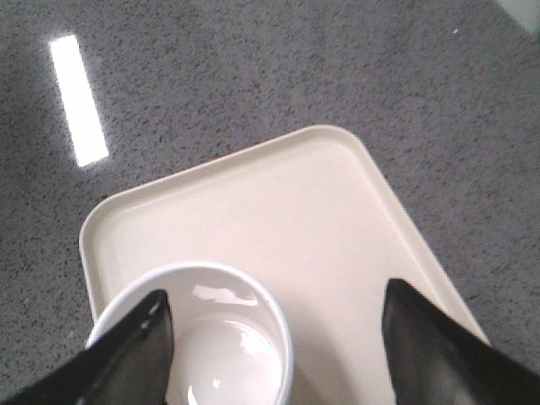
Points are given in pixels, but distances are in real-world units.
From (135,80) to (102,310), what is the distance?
0.213 meters

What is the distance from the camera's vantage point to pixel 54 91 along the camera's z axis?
41.7 cm

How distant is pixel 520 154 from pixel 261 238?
20.7 cm

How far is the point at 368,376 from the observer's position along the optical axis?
10.97 inches

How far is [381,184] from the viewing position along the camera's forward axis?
33.1 centimetres

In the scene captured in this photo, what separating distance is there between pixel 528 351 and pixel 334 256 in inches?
5.09

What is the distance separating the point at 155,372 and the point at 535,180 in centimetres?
32.9

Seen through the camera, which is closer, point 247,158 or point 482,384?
point 482,384

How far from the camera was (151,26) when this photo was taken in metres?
0.450

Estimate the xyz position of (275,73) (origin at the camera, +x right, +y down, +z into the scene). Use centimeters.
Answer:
(0.5, -11.5, 40.7)

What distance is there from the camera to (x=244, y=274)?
0.234 metres

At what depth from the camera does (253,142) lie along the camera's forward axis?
374 mm

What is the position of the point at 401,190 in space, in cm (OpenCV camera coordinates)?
(9.8, -0.9, 34.1)

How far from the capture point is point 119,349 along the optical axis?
0.082m

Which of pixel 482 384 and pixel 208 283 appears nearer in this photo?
pixel 482 384

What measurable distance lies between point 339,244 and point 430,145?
4.46 inches

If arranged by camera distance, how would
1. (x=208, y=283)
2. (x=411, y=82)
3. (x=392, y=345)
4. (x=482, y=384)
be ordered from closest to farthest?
(x=482, y=384), (x=392, y=345), (x=208, y=283), (x=411, y=82)

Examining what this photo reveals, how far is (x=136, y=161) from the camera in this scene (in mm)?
373

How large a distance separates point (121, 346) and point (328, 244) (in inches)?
9.79

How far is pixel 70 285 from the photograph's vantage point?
0.326 metres

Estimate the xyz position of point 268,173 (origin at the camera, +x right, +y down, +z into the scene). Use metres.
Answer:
(-0.001, -0.023, 0.355)

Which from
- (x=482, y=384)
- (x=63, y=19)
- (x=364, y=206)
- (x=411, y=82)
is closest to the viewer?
(x=482, y=384)

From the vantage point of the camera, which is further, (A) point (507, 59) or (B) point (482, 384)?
(A) point (507, 59)
